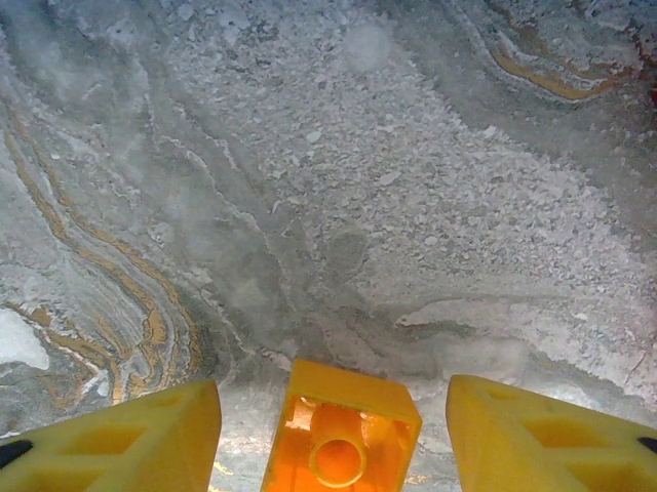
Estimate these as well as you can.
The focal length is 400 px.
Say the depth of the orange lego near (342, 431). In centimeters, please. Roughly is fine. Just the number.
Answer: 9
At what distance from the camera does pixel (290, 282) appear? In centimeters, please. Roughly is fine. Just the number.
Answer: 11
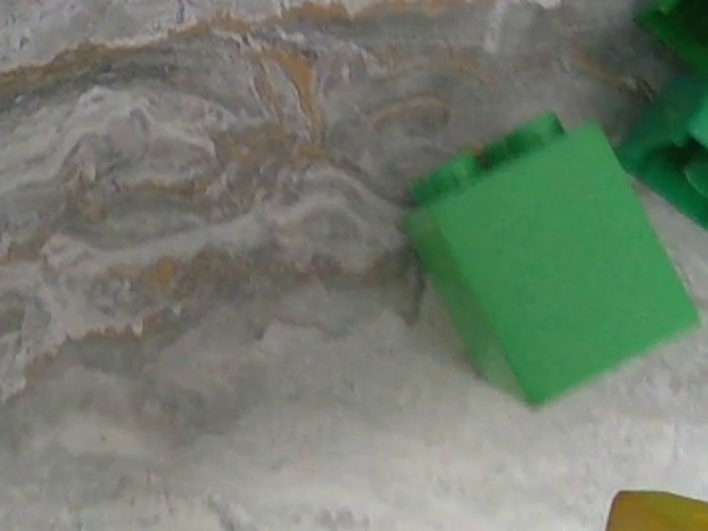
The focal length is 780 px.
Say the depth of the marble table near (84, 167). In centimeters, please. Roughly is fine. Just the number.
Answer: 16
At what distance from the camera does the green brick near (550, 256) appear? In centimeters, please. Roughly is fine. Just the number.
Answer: 13
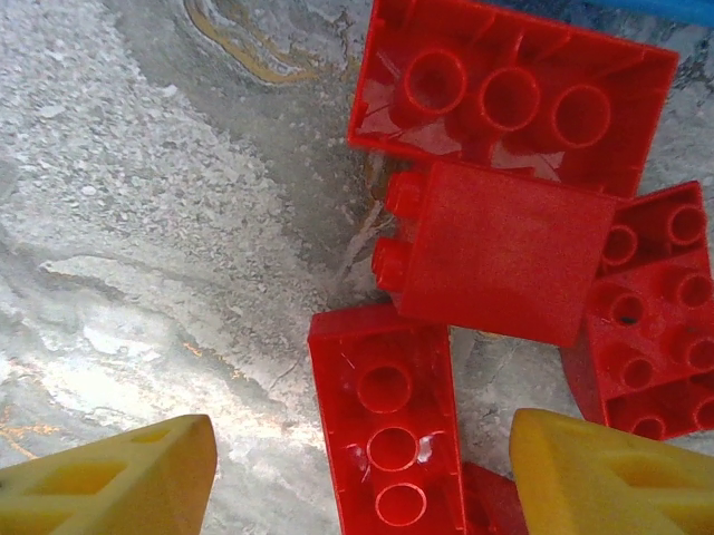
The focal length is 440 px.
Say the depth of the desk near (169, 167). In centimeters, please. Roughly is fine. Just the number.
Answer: 11
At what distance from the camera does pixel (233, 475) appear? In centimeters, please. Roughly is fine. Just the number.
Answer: 13
